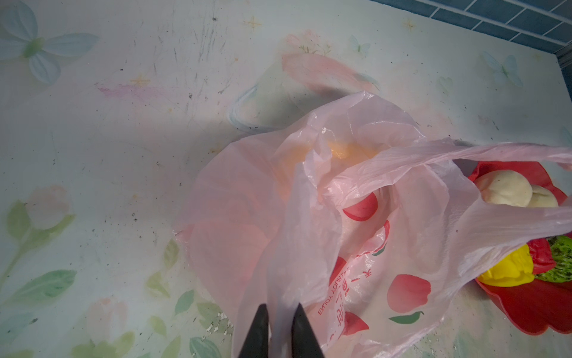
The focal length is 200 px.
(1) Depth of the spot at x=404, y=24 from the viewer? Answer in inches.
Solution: It's 16.3 in away.
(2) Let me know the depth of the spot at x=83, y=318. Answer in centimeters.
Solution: About 20.8 cm from the camera.
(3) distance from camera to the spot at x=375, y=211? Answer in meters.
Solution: The camera is 0.274 m from the spot at x=375, y=211.
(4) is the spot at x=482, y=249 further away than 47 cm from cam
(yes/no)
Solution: No
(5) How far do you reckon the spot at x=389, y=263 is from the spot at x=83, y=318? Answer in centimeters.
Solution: Looks like 34.9 cm.
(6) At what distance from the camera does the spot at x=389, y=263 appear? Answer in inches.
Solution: It's 10.0 in away.
